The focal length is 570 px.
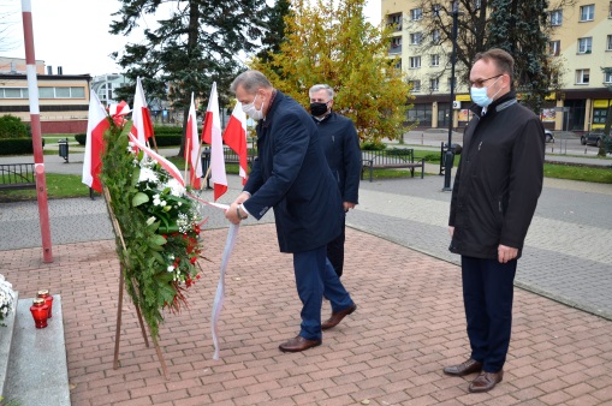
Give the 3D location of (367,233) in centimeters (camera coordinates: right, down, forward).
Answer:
(99, 50, 929)

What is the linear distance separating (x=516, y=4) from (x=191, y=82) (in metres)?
15.8

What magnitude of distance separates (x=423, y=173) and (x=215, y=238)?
1158 cm

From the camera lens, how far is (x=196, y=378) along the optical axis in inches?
158

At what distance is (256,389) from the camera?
3836mm

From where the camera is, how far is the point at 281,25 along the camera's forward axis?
94.7 ft

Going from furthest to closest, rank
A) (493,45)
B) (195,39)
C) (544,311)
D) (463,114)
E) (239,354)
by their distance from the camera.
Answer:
(463,114)
(493,45)
(195,39)
(544,311)
(239,354)

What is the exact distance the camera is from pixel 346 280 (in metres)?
6.54

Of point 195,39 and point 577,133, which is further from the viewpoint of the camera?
point 577,133

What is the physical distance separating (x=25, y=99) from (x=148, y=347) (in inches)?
2753

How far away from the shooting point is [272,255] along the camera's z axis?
7770 millimetres

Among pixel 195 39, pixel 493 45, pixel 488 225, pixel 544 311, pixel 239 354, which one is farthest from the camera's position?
pixel 493 45

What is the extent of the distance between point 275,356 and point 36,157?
178 inches

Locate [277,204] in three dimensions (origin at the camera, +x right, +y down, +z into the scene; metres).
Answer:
(-0.21, 0.01, 4.15)

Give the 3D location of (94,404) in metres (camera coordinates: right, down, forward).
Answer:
(-1.37, 1.30, 3.63)

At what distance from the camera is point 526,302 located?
5806 mm

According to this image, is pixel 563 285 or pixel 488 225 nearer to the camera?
pixel 488 225

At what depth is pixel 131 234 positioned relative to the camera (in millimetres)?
3724

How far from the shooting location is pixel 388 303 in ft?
18.7

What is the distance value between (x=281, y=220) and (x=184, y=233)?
740 mm

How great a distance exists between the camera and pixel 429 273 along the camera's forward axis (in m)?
6.88

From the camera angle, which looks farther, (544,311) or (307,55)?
(307,55)

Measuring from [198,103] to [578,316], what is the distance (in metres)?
22.5
